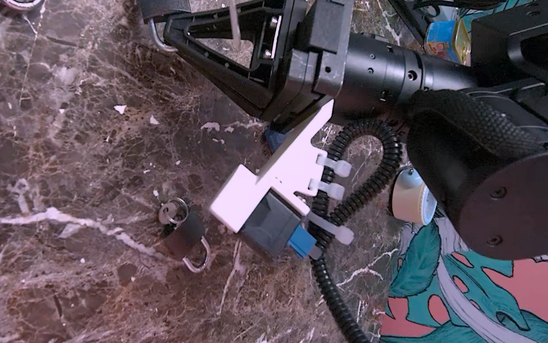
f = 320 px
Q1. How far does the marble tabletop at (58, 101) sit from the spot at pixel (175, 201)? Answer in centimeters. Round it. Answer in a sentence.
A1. In the real scene, the spot at pixel (175, 201) and the marble tabletop at (58, 101) are separated by 12 centimeters, point to point.

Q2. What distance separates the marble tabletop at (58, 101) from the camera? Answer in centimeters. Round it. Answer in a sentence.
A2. The distance between the lens and the marble tabletop at (58, 101) is 18 centimeters.

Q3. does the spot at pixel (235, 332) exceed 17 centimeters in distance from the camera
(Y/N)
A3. Y

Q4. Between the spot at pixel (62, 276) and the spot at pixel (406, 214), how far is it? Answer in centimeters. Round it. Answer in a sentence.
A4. Between the spot at pixel (406, 214) and the spot at pixel (62, 276), the distance is 56 centimeters.

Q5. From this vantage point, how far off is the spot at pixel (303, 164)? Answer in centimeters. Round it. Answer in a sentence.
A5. The spot at pixel (303, 164) has a depth from the camera of 19 centimeters.

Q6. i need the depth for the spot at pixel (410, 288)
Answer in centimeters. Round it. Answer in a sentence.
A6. From where the picture was taken, the spot at pixel (410, 288) is about 76 centimeters away.

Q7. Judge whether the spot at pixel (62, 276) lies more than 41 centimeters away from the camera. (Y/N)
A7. N

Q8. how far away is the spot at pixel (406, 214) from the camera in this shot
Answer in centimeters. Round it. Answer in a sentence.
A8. The spot at pixel (406, 214) has a depth from the camera of 63 centimeters.

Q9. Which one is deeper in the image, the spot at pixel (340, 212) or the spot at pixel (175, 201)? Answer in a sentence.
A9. Of the spot at pixel (175, 201) and the spot at pixel (340, 212), the one farther from the camera is the spot at pixel (175, 201).

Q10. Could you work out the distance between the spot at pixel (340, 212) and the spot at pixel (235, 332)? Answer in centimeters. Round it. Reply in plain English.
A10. Straight-line distance, the spot at pixel (340, 212) to the spot at pixel (235, 332): 23 centimeters.

